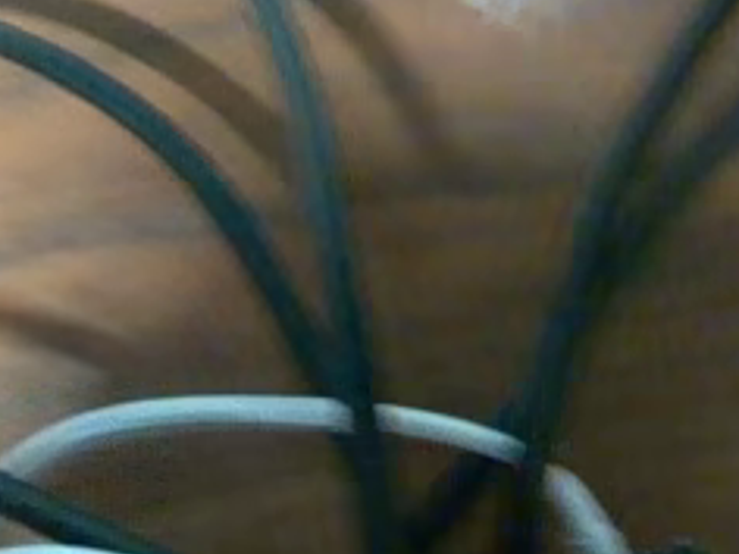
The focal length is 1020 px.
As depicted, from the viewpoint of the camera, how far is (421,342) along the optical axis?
13.5 cm

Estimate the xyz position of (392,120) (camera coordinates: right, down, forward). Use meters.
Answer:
(0.002, -0.021, 0.142)

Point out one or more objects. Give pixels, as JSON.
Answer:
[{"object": "thinner white cord", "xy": [236, 420]}]

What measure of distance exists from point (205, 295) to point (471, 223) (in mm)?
37

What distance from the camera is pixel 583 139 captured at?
13.7 cm

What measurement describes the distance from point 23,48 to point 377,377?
74 mm

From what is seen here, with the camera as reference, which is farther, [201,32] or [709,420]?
[201,32]

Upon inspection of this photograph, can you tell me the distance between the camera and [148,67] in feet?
0.490

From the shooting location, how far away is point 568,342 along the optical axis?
13.2 cm

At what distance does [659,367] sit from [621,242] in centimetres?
1.6

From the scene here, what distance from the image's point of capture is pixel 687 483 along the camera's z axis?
0.417 feet

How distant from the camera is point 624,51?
0.454 ft

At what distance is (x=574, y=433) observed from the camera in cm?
13.0

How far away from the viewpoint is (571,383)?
13.1 centimetres

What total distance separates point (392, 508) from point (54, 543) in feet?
0.157

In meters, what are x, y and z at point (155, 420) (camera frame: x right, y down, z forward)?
(-0.030, 0.020, 0.139)
